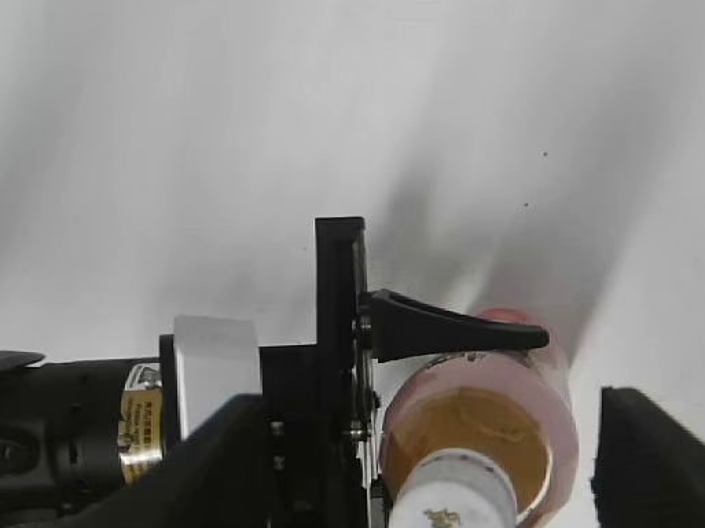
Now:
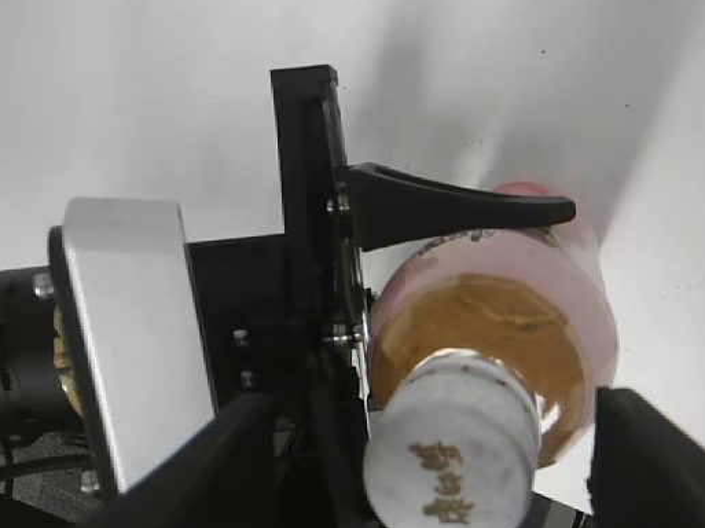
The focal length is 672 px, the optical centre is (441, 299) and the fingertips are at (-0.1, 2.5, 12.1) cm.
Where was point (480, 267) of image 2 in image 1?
[474, 382]
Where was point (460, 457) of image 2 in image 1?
[459, 520]
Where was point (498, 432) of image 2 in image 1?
[487, 502]
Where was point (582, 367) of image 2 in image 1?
[549, 462]
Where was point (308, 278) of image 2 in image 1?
[333, 382]
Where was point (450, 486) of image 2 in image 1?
out of view
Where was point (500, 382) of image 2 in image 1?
[489, 469]
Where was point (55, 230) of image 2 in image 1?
[166, 338]
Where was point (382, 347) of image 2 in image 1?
[397, 440]
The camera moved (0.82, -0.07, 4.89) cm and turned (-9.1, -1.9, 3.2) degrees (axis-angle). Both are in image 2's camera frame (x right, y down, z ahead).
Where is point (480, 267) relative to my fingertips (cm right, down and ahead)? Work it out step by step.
Match in image 1: (474, 382)
Lens distortion: small
Without the rotation = (474, 382) rotated by (9.1, 1.9, -3.2) degrees = (498, 272)
Parallax in x = 498 - 480 = 18 px
Pixels from centre = 498 - 441 = 57 px
Depth = (focal length × move right - pixels from centre × move ahead) / parallax = (672 × 0.82 - 57 × 4.89) / 18 = (551.04 - 278.73) / 18 = 272.31 / 18 = 15.1 cm
Right of the camera = (x - centre x) × depth / focal length = (480 - 441) × 15.1 / 672 = 0.9 cm
Down from the camera = (y - centre y) × depth / focal length = (267 - 299) × 15.1 / 672 = -0.7 cm
Offset = (right, down, depth) - fingertips = (0.9, -0.7, 15.1) - (-0.1, 2.5, 12.1) = (1.0, -3.2, 3.0) cm
If I closed now, would that point be between the fingertips? no
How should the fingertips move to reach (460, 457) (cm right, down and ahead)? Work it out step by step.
Match in image 1: (459, 520)
Lens distortion: small
Without the rotation = (459, 520) rotated by (9.1, 1.9, -3.2) degrees = (489, 405)
Parallax in y = 405 - 457 = -52 px
Pixels from centre = 405 - 299 = 106 px
Depth = (focal length × move down - pixels from centre × move ahead) / parallax = (672 × (-0.07) - 106 × 4.89) / (-52) = (-47.04 - 518.34) / (-52) = -565.38 / (-52) = 10.9 cm
Right of the camera = (x - centre x) × depth / focal length = (460 - 441) × 10.9 / 672 = 0.3 cm
Down from the camera = (y - centre y) × depth / focal length = (457 - 299) × 10.9 / 672 = 2.6 cm
Offset = (right, down, depth) - fingertips = (0.3, 2.6, 10.9) - (-0.1, 2.5, 12.1) = (0.4, 0.1, -1.2) cm
If I closed now, would that point be between the fingertips? yes
